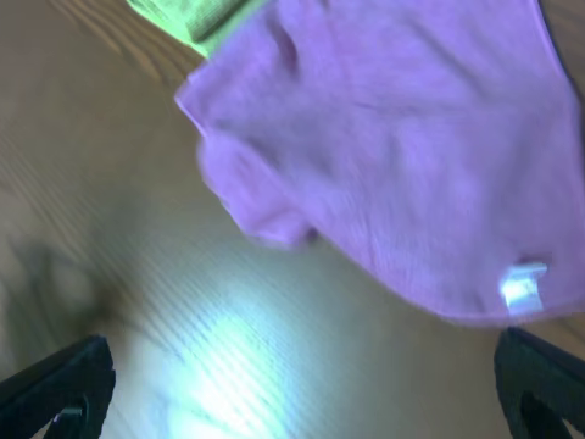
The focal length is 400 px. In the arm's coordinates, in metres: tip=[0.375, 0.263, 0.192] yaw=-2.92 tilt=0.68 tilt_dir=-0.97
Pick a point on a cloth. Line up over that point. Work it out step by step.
Cloth: pixel (384, 110)
Going straight down, the gripper lands at: (375, 318)
Error right in the picture ≈ 0.013 m
Error up in the picture ≈ 0.155 m
Picture right, in the arm's axes = (cos(yaw), sin(yaw)) = (cos(-2.92), sin(-2.92)) = (-0.976, -0.220)
Picture up, in the arm's axes = (-sin(yaw), cos(yaw)) = (0.220, -0.976)
Move = error right × picture right + error up × picture up = 0.013 × (-0.976, -0.220) + 0.155 × (0.220, -0.976) = (0.021, -0.154) m
New position = tip + move = (0.375, 0.263) + (0.021, -0.154) = (0.396, 0.109) m
Distance to move = √(0.021² + (-0.154)²) = 0.155 m
Lined up already (within 0.02 m)? 0.155 ≥ 0.02, so no
